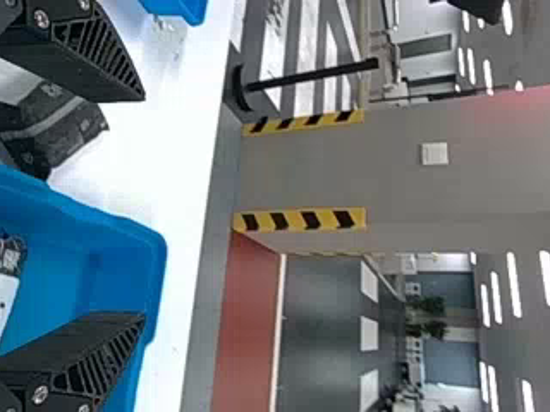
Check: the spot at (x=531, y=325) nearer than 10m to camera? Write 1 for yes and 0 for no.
1
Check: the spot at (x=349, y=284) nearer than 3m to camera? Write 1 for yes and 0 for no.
0
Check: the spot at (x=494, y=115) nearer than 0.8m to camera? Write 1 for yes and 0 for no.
0
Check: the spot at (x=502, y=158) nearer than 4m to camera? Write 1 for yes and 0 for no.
1
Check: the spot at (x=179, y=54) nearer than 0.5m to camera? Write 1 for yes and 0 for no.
0
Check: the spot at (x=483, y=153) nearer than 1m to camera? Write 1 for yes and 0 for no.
0
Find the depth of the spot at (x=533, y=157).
1.74m
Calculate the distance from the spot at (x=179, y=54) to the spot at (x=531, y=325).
7.22m
